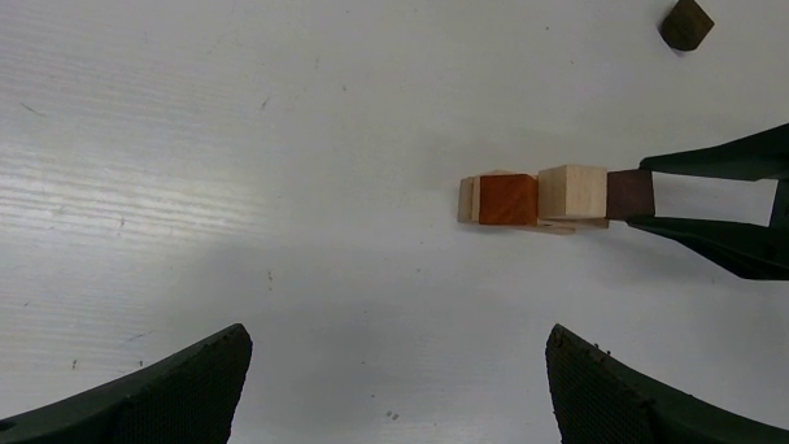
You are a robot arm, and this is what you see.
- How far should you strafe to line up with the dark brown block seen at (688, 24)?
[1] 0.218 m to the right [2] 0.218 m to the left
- [1] 0.218 m to the right
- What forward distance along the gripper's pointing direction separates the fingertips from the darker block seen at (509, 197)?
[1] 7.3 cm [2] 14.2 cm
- [2] 14.2 cm
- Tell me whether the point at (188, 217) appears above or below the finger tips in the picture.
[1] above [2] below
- [1] above
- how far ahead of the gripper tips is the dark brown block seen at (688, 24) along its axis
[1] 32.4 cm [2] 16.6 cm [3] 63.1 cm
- [1] 32.4 cm
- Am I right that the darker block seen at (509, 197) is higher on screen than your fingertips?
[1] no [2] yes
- [2] yes
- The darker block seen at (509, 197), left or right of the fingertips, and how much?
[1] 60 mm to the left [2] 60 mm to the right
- [2] 60 mm to the right
